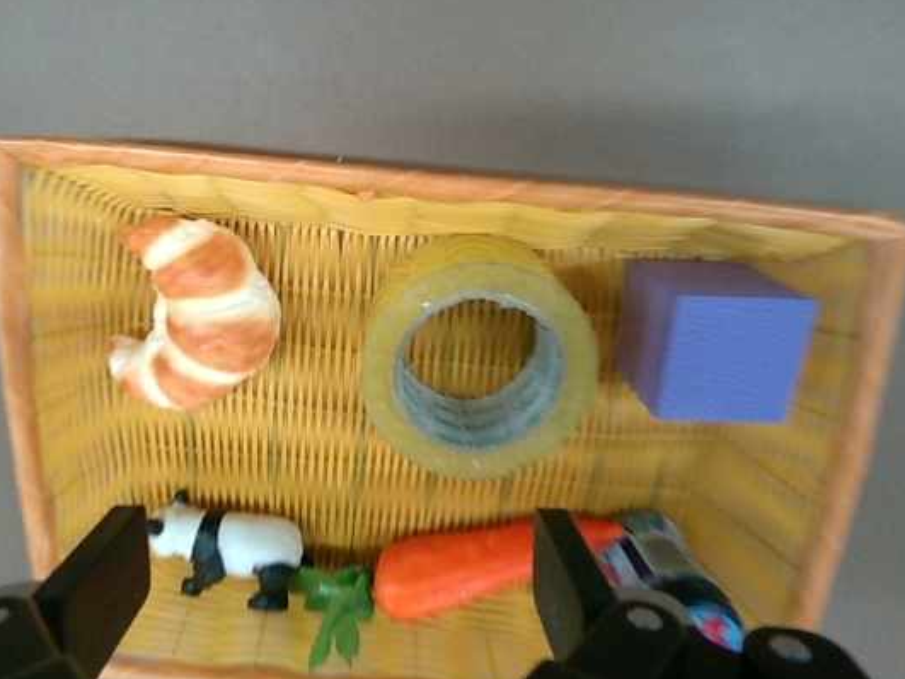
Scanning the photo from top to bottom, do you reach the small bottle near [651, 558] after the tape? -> Yes.
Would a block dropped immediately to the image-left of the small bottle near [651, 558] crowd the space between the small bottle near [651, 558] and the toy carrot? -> Yes.
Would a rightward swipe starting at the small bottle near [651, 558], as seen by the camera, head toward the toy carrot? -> No.
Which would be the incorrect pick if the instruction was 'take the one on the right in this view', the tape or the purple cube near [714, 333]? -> The tape.
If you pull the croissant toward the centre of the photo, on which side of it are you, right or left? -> Right.
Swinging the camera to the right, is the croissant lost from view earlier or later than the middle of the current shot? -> Earlier.
